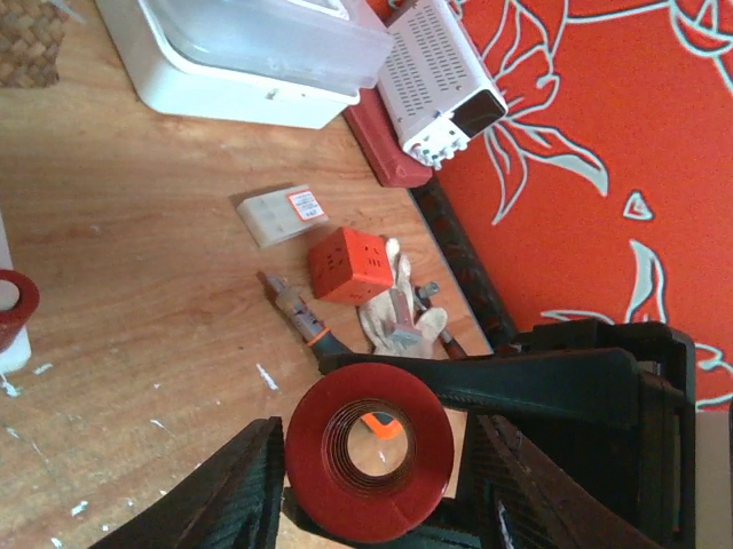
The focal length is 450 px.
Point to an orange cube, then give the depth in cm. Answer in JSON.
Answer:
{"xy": [349, 265], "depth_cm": 43.1}

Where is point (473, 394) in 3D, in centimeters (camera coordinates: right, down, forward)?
(2.4, 2.8, 10.8)

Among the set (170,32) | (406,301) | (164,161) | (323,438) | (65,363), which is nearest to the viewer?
(323,438)

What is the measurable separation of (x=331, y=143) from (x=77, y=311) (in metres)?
0.402

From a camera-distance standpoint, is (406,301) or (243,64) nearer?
(243,64)

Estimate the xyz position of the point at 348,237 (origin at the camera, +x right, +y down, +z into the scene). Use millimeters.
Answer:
(-26, -43, 446)

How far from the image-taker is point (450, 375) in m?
0.109

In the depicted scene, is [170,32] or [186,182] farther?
[186,182]

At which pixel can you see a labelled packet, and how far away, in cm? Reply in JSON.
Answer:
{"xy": [283, 214], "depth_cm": 45.5}

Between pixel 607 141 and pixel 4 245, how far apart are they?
2.194 feet

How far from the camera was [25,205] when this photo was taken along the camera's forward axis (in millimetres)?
303

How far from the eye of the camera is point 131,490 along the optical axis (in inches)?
10.82

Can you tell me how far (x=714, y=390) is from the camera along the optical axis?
584 millimetres

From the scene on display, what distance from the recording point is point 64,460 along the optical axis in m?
0.258

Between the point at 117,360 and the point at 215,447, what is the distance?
0.092 metres

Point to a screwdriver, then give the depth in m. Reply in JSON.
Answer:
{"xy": [298, 321], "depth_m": 0.412}

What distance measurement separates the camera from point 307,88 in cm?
48.3

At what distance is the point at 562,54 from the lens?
62.5 centimetres

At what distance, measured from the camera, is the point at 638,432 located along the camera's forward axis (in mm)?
113
